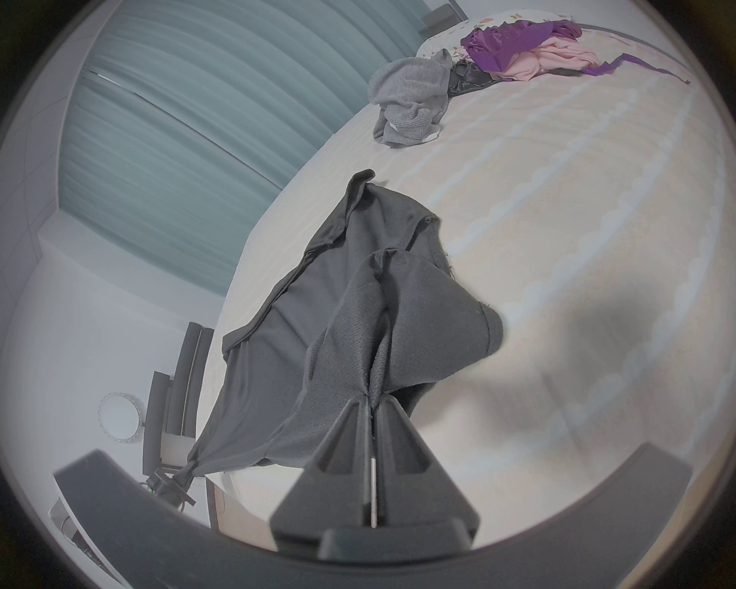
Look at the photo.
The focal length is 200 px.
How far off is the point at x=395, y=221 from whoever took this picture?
I'd estimate 8.1 inches.
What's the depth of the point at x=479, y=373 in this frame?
4.4 inches, roughly.
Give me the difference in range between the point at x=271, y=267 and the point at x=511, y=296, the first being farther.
Depth difference is 14.5 inches.
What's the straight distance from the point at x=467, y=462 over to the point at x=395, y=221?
Just about 8.5 inches.
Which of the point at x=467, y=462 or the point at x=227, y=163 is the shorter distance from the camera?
The closer one is the point at x=467, y=462.
